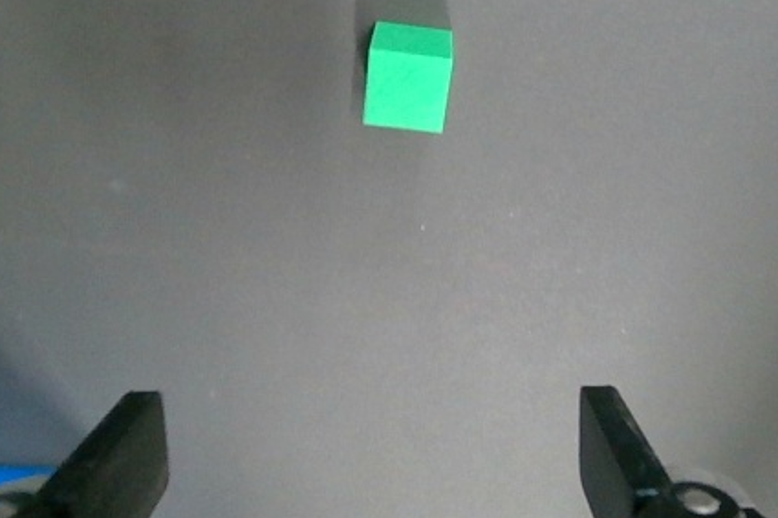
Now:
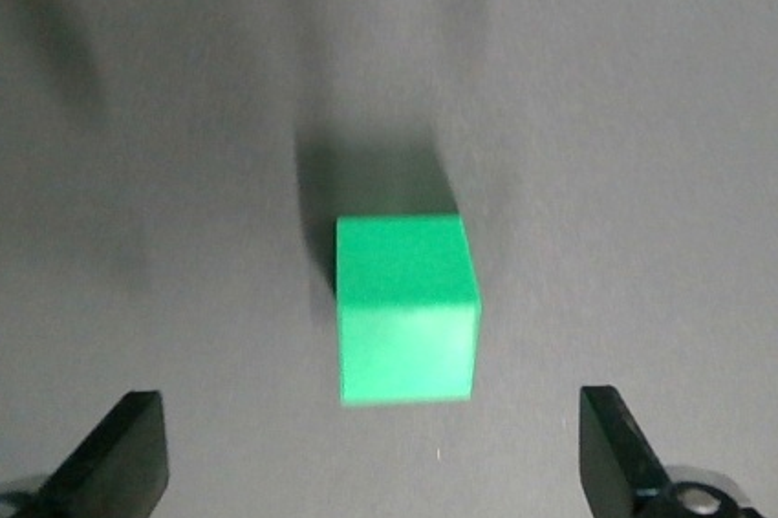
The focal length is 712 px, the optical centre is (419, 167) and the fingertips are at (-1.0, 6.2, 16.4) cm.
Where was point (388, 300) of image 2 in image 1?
[400, 49]
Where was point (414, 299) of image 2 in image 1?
[415, 51]
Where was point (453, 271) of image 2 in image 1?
[440, 45]
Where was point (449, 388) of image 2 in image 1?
[429, 124]
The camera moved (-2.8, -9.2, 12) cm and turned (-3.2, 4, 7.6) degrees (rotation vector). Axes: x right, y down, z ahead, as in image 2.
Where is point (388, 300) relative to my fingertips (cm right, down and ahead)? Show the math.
In image 1: (400, 49)
Lens distortion: small
With the camera's turn undone = (400, 49) rotated by (3.2, -4, -7.6) degrees = (331, 14)
Disparity in y = 14 − 300 = -286 px
Pixels from centre = 14 − 167 = -153 px
Depth = (focal length × move down − pixels from centre × move ahead) ÷ disparity = (712 × (-9.2) − (-153) × 12) ÷ (-286) = (-6550.4 − (-1836)) ÷ (-286) = -4714.4 ÷ (-286) = 16.5 cm
Right of the camera = (x − centre x) × depth ÷ focal length = (388 − 419) × 16.5 ÷ 712 = -0.7 cm
Down from the camera = (y − centre y) × depth ÷ focal length = (300 − 167) × 16.5 ÷ 712 = 3.1 cm
Offset = (right, down, depth) − fingertips = (-0.7, 3.1, 16.5) − (-1.0, 6.2, 16.4) = (0.3, -3.1, 0.1) cm
Between the fingers? no
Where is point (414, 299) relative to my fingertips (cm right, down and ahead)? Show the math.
In image 1: (415, 51)
Lens distortion: small
With the camera's turn undone = (415, 51) rotated by (3.2, -4, -7.6) degrees = (347, 14)
Disparity in y = 14 − 299 = -285 px
Pixels from centre = 14 − 167 = -153 px
Depth = (focal length × move down − pixels from centre × move ahead) ÷ disparity = (712 × (-9.2) − (-153) × 12) ÷ (-285) = (-6550.4 − (-1836)) ÷ (-285) = -4714.4 ÷ (-285) = 16.5 cm
Right of the camera = (x − centre x) × depth ÷ focal length = (414 − 419) × 16.5 ÷ 712 = -0.1 cm
Down from the camera = (y − centre y) × depth ÷ focal length = (299 − 167) × 16.5 ÷ 712 = 3.1 cm
Offset = (right, down, depth) − fingertips = (-0.1, 3.1, 16.5) − (-1.0, 6.2, 16.4) = (0.9, -3.1, 0.1) cm
Between the fingers? no
